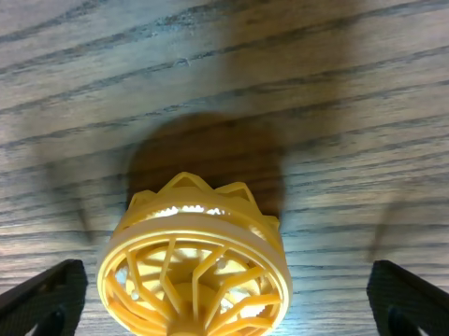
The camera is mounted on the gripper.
**Question:** how do i move the hand so it points straight at the yellow ribbed toy seen at column 195, row 257, left/right and up/down
Tell me briefly.
**Answer:** 0.006 m left and 0.022 m up should do it.

**Question:** Tell me the distance from the viewpoint to the yellow ribbed toy seen at column 195, row 257. Tell me briefly.
**Answer:** That's 0.071 m.

